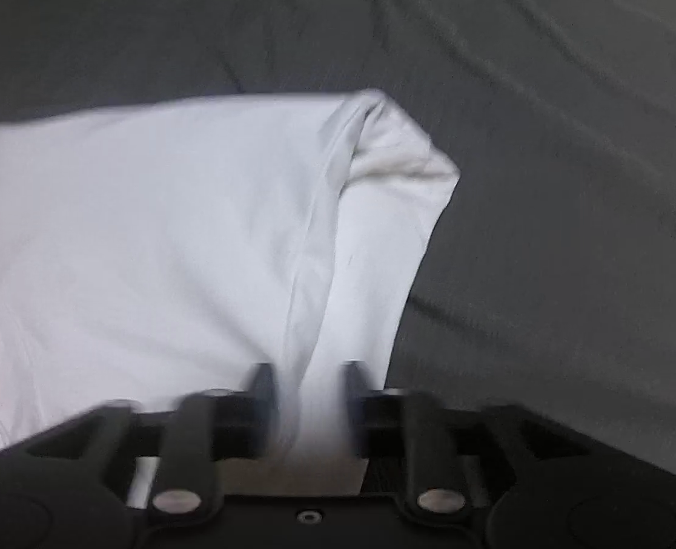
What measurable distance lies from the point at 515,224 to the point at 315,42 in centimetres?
15.6

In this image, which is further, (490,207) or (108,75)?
(108,75)

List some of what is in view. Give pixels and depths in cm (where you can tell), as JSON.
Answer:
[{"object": "white shirt", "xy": [132, 235]}, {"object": "sleeve", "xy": [398, 163]}, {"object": "grey bed", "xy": [573, 120], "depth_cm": 18.3}]

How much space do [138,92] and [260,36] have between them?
8.7cm

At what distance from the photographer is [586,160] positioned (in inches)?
6.82

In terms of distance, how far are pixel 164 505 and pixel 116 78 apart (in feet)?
0.989

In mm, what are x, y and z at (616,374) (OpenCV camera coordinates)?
(107, 38, 145)

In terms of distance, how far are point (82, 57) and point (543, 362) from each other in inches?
14.85

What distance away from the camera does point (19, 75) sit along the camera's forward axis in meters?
0.309

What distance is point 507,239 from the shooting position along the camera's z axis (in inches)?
6.66

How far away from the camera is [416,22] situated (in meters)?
0.225

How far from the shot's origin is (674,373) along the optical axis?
0.141 m

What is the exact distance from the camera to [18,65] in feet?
1.045

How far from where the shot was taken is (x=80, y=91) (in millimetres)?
271

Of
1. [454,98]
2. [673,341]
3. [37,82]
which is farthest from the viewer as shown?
[37,82]

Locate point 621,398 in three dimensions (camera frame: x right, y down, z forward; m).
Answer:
(0.109, 0.047, 0.142)

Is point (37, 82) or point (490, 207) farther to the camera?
point (37, 82)

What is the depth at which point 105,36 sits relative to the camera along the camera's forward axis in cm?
29.6
